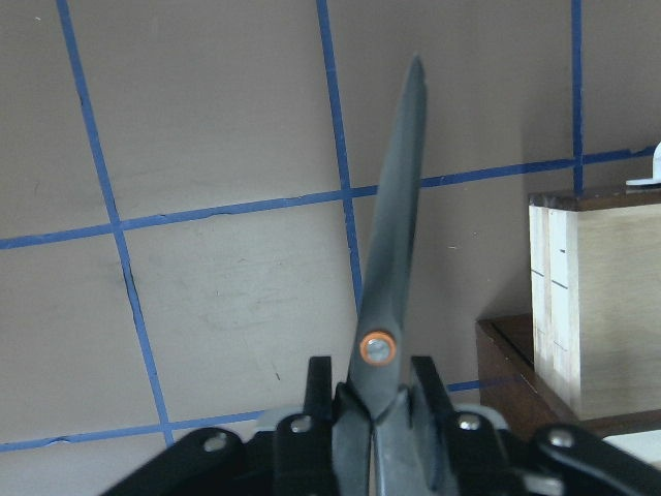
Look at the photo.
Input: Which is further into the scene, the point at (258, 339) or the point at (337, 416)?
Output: The point at (258, 339)
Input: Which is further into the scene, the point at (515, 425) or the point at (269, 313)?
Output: The point at (269, 313)
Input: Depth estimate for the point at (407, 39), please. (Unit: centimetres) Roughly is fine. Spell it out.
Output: Forty-six centimetres
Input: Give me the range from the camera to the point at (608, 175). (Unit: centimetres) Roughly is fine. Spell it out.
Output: Fifty centimetres
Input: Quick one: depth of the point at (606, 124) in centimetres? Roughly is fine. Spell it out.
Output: Forty-eight centimetres
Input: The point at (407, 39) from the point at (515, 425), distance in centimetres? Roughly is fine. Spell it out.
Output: Thirty-eight centimetres
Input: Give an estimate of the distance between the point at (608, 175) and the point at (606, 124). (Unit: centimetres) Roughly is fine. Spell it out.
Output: Five centimetres
